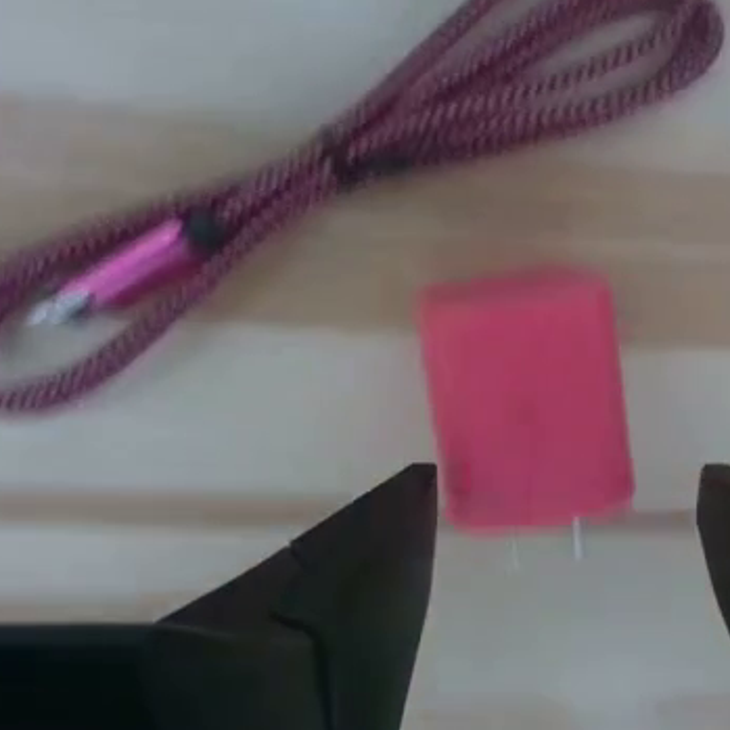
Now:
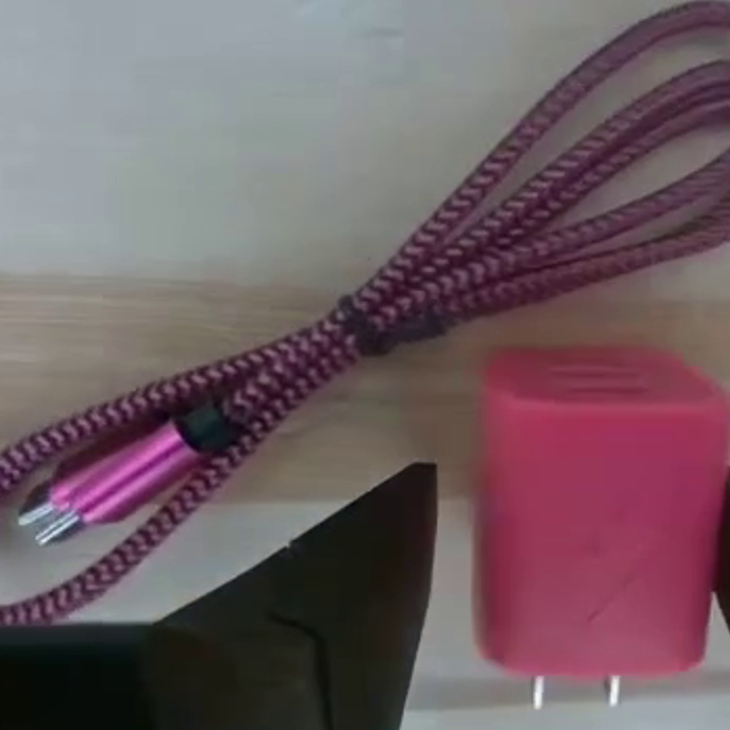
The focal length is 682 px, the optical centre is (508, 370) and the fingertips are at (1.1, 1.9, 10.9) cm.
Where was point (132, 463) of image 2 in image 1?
[139, 251]
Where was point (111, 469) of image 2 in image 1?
[118, 258]
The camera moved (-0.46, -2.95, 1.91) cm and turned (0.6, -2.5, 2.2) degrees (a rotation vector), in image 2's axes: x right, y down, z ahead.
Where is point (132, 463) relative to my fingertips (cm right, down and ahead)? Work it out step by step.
Match in image 1: (139, 251)
Lens distortion: small
Corrected for the turn = (139, 251) rotated by (-0.6, 2.5, -2.2) degrees = (173, 274)
Shift in y = 274 − 463 = -189 px
Pixels from centre = 274 − 370 = -96 px
Depth = (focal length × move down − pixels from centre × move ahead) / shift = (682 × (-2.95) − (-96) × 1.91) / (-189) = (-2011.9 − (-183.36)) / (-189) = -1828.54 / (-189) = 9.7 cm
Right of the camera = (x − centre x) × depth / focal length = (132 − 508) × 9.7 / 682 = -5.3 cm
Down from the camera = (y − centre y) × depth / focal length = (463 − 370) × 9.7 / 682 = 1.3 cm
From the fingertips = (right, down, depth) − fingertips = (-5.3, 1.3, 9.7) − (1.1, 1.9, 10.9) = (-6.4, -0.6, -1.2) cm
Between the fingers? no
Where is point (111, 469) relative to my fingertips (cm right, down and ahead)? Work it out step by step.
Match in image 1: (118, 258)
Lens distortion: small
Corrected for the turn = (118, 258) rotated by (-0.6, 2.5, -2.2) degrees = (153, 282)
Shift in y = 282 − 469 = -187 px
Pixels from centre = 282 − 370 = -88 px
Depth = (focal length × move down − pixels from centre × move ahead) / shift = (682 × (-2.95) − (-88) × 1.91) / (-187) = (-2011.9 − (-168.08)) / (-187) = -1843.82 / (-187) = 9.9 cm
Right of the camera = (x − centre x) × depth / focal length = (111 − 508) × 9.9 / 682 = -5.8 cm
Down from the camera = (y − centre y) × depth / focal length = (469 − 370) × 9.9 / 682 = 1.4 cm
From the fingertips = (right, down, depth) − fingertips = (-5.8, 1.4, 9.9) − (1.1, 1.9, 10.9) = (-6.9, -0.5, -1.0) cm
Between the fingers? no
